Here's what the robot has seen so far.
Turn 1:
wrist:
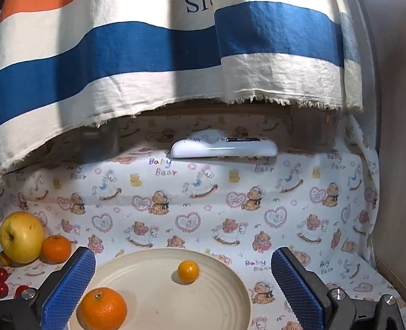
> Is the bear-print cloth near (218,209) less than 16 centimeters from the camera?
nope
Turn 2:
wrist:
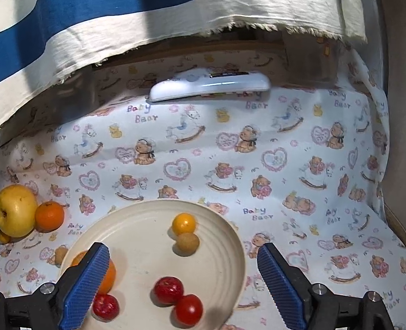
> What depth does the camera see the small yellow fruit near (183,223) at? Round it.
23 centimeters
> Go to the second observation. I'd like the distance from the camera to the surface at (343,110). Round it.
24 centimeters
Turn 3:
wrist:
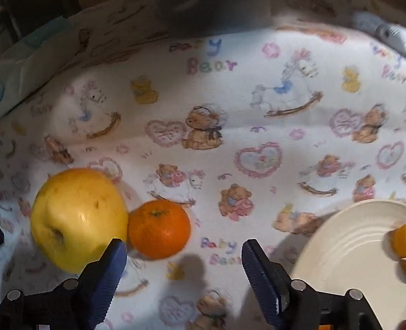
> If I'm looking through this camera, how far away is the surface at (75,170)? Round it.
15 centimeters
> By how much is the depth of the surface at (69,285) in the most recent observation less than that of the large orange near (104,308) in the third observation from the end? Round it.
9 centimeters
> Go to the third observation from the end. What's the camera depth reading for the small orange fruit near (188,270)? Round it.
23 centimeters
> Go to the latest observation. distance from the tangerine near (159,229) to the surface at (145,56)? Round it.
12 centimeters
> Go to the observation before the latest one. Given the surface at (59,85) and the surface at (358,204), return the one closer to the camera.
the surface at (59,85)
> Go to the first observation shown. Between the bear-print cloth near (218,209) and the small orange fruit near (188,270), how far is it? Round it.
10 centimeters
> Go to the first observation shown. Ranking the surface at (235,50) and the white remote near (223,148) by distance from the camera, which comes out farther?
the white remote near (223,148)
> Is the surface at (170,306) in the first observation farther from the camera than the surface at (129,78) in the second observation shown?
nope
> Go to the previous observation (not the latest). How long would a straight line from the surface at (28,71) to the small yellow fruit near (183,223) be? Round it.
27 centimeters
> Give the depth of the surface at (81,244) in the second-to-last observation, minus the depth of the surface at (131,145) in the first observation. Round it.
-15 centimeters
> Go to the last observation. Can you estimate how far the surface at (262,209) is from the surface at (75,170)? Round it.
16 centimeters
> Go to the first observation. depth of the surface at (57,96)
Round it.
21 centimeters
